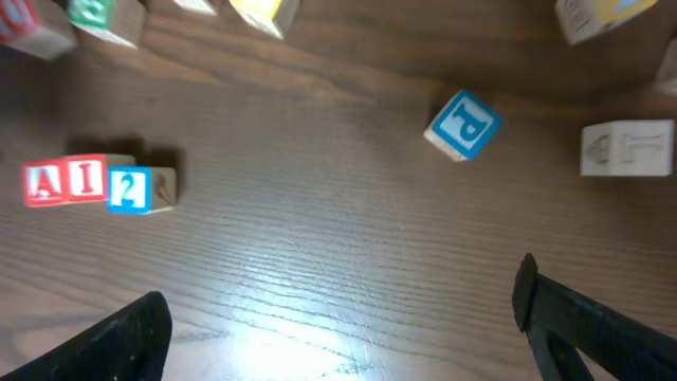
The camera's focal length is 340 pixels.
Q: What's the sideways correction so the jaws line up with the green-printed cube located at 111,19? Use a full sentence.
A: Relative to the jaws, the side-to-side position of the green-printed cube located at 111,19 is 14.5 cm to the left.
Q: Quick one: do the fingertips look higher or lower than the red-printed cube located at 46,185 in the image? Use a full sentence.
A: In the image, the fingertips appear lower than the red-printed cube located at 46,185.
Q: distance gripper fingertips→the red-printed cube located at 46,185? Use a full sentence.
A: Right now, the red-printed cube located at 46,185 is 23.6 cm from the gripper tips.
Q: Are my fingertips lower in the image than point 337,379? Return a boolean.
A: False.
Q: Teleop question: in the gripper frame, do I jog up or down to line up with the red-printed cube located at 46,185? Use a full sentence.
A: For pointing at the red-printed cube located at 46,185, the required vertical shift in the end effector's frame is down.
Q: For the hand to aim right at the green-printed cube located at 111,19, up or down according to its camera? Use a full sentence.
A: In the gripper's camera frame, the direction toward the green-printed cube located at 111,19 is up.
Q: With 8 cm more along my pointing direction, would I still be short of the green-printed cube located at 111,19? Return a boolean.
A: true
